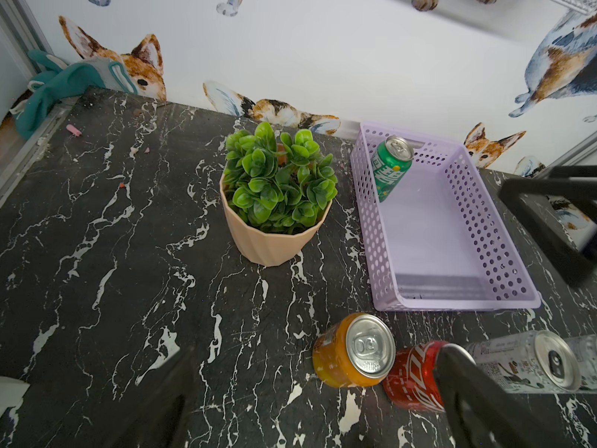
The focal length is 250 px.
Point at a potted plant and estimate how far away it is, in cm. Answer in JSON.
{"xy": [279, 181], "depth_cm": 27.7}
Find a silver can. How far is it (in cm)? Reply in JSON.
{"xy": [530, 363], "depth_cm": 26.5}
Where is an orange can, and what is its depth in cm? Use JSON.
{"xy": [353, 350], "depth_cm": 24.6}
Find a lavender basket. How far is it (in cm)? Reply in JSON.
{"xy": [440, 251], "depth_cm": 48.7}
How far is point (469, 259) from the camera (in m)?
0.496
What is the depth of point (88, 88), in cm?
45.7
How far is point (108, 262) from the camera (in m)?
0.326
